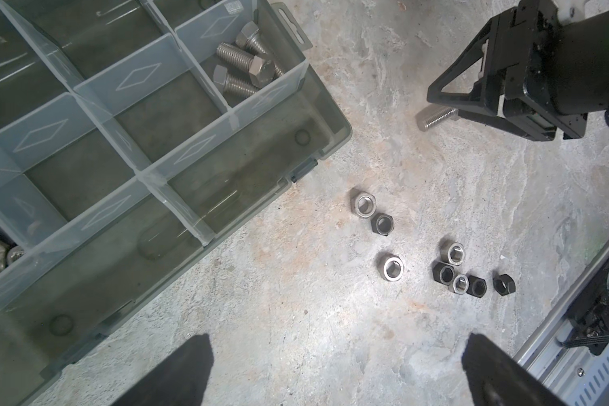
Robot, how far up or down in your own frame do you need to shift to line up with the case at pixel (328, 127), in cm?
Should be 2.0 cm up.
How far must the end effector move forward until its tips are level with the case at pixel (328, 127), in cm?
Around 20.6 cm to go.
State the lateral offset of the case at pixel (328, 127) with respect to the gripper tips. Report lengths in cm.
Best guess: 0.6 cm left.
